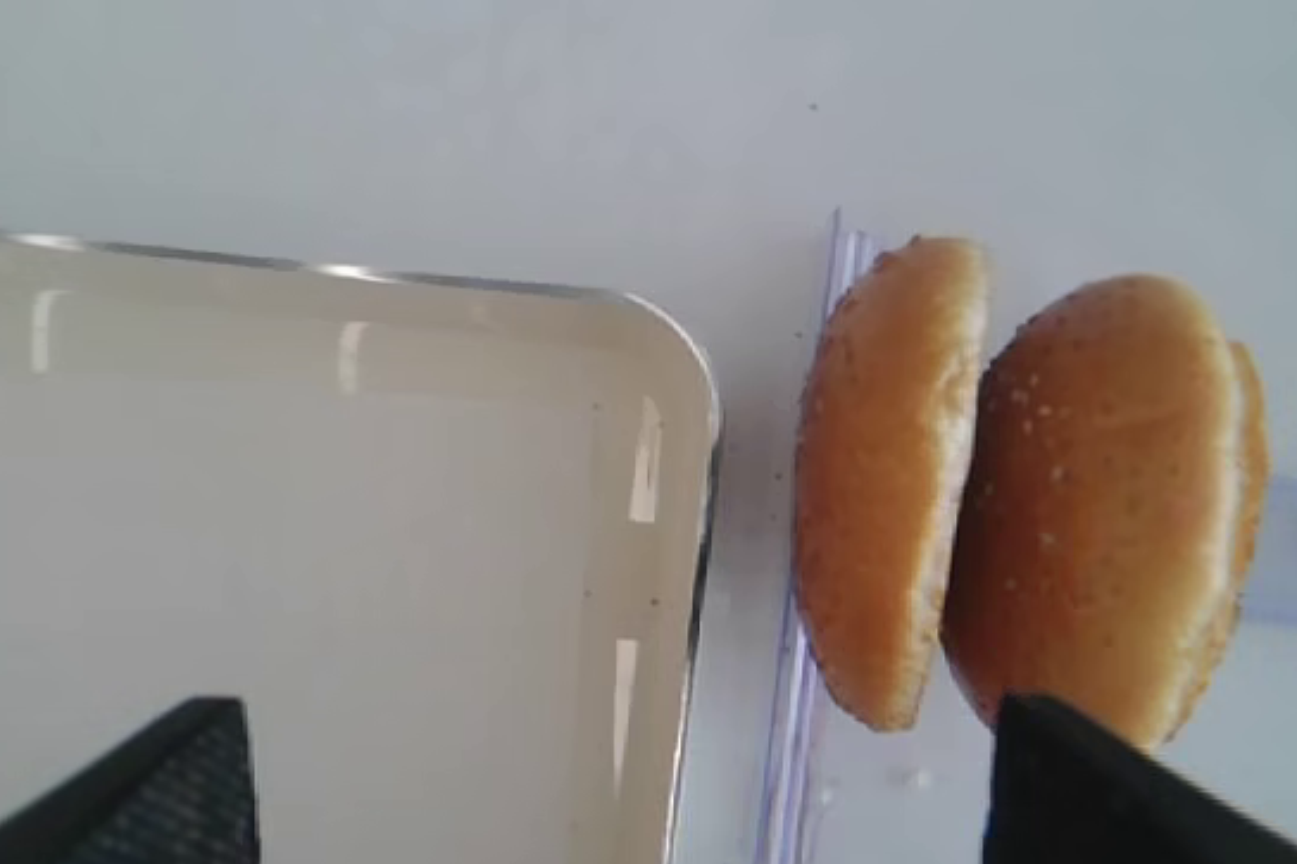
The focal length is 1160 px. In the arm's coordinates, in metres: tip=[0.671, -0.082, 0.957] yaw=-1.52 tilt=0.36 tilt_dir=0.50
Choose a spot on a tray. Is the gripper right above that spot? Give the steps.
Tray: pixel (396, 510)
Going straight down, the gripper lands at: (723, 598)
Error right in the picture ≈ -0.082 m
Error up in the picture ≈ 0.021 m
Picture right, in the arm's axes = (cos(yaw), sin(yaw)) = (cos(-1.52), sin(-1.52)) = (0.051, -0.999)
Picture up, in the arm's axes = (-sin(yaw), cos(yaw)) = (0.999, 0.051)
Move = error right · picture right + error up · picture up = -0.082 · (0.051, -0.999) + 0.021 · (0.999, 0.051) = (0.017, 0.083) m
New position = tip + move = (0.671, -0.082) + (0.017, 0.083) = (0.688, 0.001) m
Distance to move = √(0.017² + 0.083²) = 0.085 m
Lined up (within 0.02 m)? 0.085 ≥ 0.02, so no
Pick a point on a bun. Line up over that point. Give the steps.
Bun: pixel (888, 415)
Going straight down, the gripper lands at: (723, 598)
Error right in the picture ≈ 0.032 m
Error up in the picture ≈ 0.040 m
Picture right, in the arm's axes = (cos(yaw), sin(yaw)) = (cos(-1.52), sin(-1.52)) = (0.051, -0.999)
Picture up, in the arm's axes = (-sin(yaw), cos(yaw)) = (0.999, 0.051)
Move = error right · picture right + error up · picture up = 0.032 · (0.051, -0.999) + 0.040 · (0.999, 0.051) = (0.042, -0.030) m
New position = tip + move = (0.671, -0.082) + (0.042, -0.030) = (0.713, -0.112) m
Distance to move = √(0.042² + (-0.030)²) = 0.052 m
Lined up before moving (within 0.02 m)? 0.052 ≥ 0.02, so no
